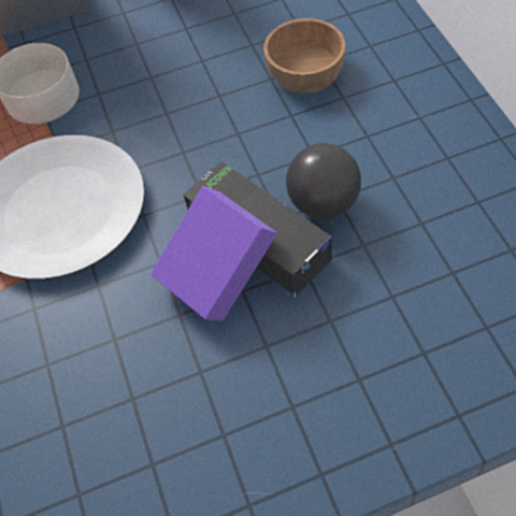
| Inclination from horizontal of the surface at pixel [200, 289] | 32° |
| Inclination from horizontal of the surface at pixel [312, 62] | 0° |
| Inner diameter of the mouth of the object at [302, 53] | 64 mm |
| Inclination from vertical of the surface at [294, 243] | 90° |
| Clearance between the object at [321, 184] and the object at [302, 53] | 86 mm |
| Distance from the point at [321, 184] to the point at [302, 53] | 192 mm |
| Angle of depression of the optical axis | 57° |
